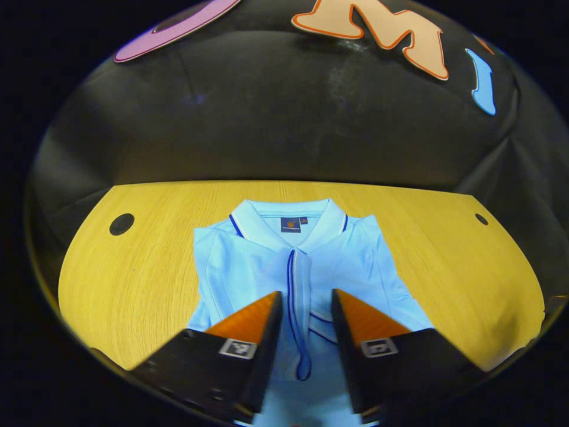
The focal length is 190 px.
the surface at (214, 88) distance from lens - 8 inches.
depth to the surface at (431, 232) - 9 inches.
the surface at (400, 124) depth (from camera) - 10 inches.
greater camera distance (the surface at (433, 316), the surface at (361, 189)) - The surface at (361, 189).
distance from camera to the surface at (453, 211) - 11 inches.
